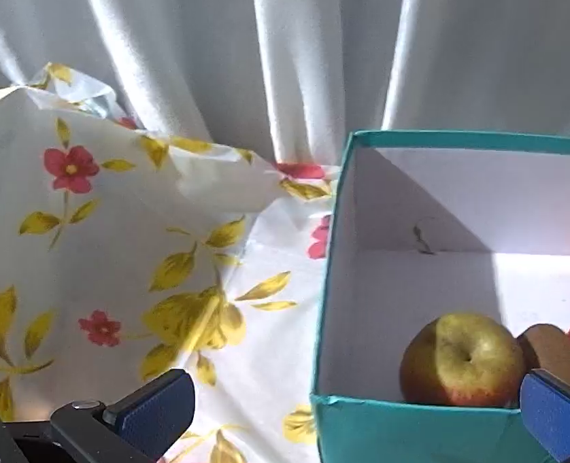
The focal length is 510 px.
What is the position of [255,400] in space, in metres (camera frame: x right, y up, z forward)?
(-0.020, -0.106, 0.310)

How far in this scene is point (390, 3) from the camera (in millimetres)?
378

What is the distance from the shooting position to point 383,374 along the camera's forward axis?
12.27 inches

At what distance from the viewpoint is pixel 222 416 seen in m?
0.302

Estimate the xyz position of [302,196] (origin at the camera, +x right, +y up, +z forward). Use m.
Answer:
(0.015, 0.031, 0.444)

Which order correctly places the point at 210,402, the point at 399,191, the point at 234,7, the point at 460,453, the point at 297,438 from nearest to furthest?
the point at 460,453
the point at 297,438
the point at 210,402
the point at 399,191
the point at 234,7

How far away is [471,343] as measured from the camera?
0.255m

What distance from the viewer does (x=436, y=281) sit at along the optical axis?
0.366 m

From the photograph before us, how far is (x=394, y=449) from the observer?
201 mm

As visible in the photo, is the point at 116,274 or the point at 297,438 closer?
the point at 297,438

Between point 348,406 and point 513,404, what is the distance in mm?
116

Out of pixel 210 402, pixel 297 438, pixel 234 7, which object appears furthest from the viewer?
pixel 234 7

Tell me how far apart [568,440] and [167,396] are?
0.097 metres

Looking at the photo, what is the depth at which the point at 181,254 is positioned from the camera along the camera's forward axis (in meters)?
0.397

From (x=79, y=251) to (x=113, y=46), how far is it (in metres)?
0.193

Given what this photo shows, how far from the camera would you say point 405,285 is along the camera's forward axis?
1.205ft

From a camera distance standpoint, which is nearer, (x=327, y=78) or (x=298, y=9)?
(x=298, y=9)

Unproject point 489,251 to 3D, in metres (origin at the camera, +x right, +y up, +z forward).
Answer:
(0.160, -0.015, 0.379)

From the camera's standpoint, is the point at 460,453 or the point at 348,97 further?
the point at 348,97

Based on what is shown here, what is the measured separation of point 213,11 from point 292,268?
24.4cm

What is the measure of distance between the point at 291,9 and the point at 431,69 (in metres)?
0.127

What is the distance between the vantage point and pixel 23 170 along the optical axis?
0.335 m

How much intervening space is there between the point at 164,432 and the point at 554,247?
0.348m
